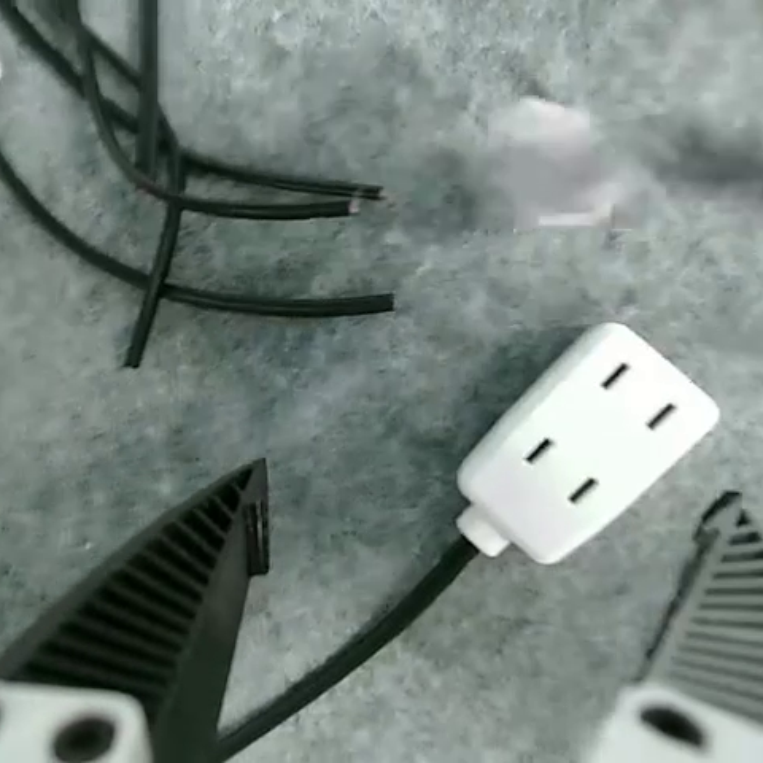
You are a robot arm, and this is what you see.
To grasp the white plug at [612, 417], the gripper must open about 3.0 cm.
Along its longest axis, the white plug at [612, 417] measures 5.5 cm.
